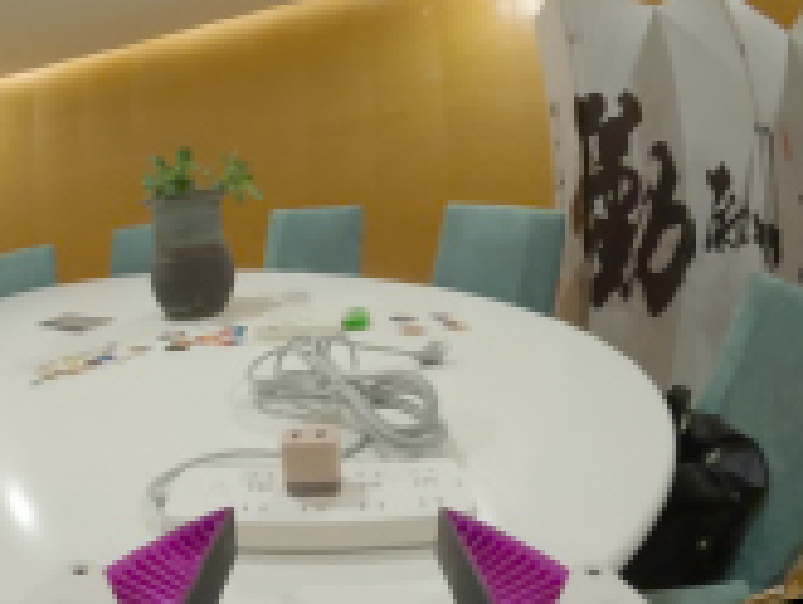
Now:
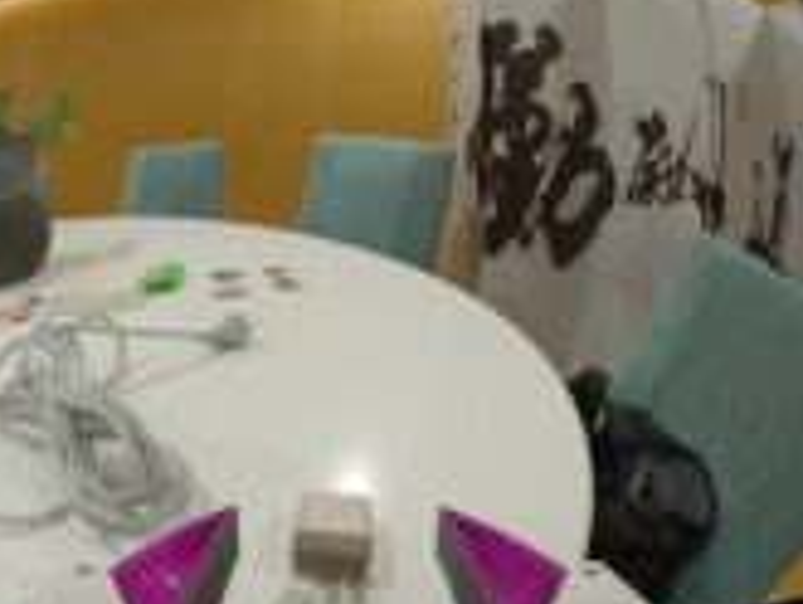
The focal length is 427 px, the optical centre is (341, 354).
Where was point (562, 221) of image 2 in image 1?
[654, 272]
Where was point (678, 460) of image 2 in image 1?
[740, 449]
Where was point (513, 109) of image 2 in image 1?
[608, 174]
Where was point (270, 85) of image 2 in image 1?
[385, 151]
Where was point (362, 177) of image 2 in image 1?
[488, 240]
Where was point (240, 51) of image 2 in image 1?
[355, 118]
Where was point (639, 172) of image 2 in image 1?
[713, 222]
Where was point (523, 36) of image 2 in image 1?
[609, 106]
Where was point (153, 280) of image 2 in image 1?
[347, 318]
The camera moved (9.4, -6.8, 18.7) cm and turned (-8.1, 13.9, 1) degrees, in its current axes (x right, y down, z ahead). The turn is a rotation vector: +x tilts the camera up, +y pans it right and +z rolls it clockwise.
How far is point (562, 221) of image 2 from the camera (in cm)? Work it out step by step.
Match in image 1: (654, 272)
Lens distortion: too large to triangulate
Estimated depth ≈ 117.0 cm
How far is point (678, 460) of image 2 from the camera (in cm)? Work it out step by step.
Match in image 1: (740, 449)
Lens distortion: too large to triangulate
Estimated depth ≈ 39.8 cm
